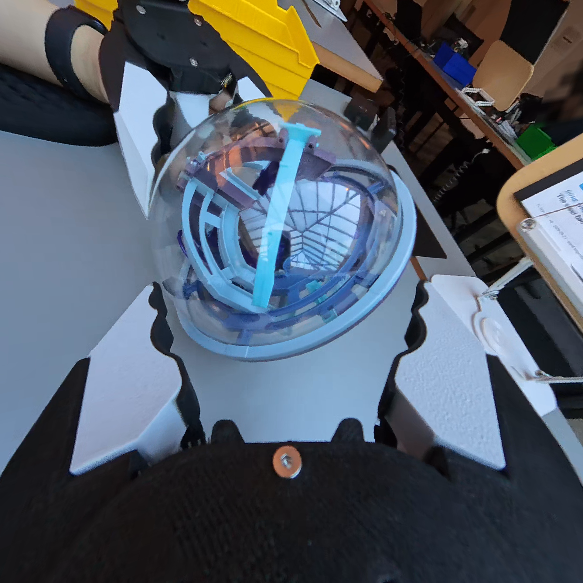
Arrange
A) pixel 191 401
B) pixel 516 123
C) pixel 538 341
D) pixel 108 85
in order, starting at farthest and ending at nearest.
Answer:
pixel 516 123 > pixel 538 341 > pixel 108 85 > pixel 191 401

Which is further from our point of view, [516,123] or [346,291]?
[516,123]

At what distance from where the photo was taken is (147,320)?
95 mm

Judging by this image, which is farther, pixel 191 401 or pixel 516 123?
pixel 516 123

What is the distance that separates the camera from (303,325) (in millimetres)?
116

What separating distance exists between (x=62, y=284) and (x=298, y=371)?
0.201 m

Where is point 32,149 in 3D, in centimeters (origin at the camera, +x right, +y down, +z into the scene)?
(-23.7, -13.0, 22.4)

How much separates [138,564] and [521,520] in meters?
0.067

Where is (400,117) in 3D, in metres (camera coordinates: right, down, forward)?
(1.009, -1.616, 2.266)

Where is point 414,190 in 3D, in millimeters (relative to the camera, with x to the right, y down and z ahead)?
(273, -226, 545)

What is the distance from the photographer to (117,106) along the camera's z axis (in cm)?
14.9

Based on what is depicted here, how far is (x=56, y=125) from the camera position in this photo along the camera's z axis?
230 millimetres

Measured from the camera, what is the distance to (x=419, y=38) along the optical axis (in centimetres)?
189.9

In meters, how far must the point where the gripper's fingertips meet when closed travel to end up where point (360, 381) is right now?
0.164

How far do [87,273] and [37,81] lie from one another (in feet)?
0.693

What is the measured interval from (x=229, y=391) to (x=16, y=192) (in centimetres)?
24.0

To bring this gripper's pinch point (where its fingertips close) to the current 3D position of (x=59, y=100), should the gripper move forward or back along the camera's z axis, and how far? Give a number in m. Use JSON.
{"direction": "forward", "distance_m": 0.084}

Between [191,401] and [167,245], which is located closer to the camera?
[191,401]

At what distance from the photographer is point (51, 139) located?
0.233 metres

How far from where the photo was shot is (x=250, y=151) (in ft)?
0.370

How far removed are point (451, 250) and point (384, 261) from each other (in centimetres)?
45.4

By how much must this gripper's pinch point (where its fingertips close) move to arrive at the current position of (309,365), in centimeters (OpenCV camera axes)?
(1.9, 8.5, 8.5)

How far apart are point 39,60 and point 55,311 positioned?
0.755ft

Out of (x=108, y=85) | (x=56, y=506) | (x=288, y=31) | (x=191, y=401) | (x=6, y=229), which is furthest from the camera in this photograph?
(x=288, y=31)

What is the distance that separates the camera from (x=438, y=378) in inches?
2.82

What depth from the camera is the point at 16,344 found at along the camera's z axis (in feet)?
0.520

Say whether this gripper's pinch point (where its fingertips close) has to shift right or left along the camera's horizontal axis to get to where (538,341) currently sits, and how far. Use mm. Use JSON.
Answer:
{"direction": "right", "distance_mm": 918}
